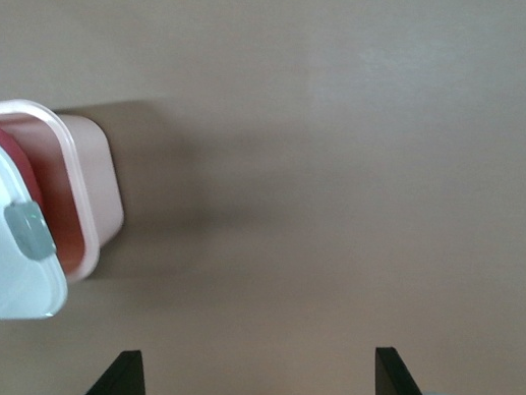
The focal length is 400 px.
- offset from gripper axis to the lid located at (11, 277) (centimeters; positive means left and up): 30, -5
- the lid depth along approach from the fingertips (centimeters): 28
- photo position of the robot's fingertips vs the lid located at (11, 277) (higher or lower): lower
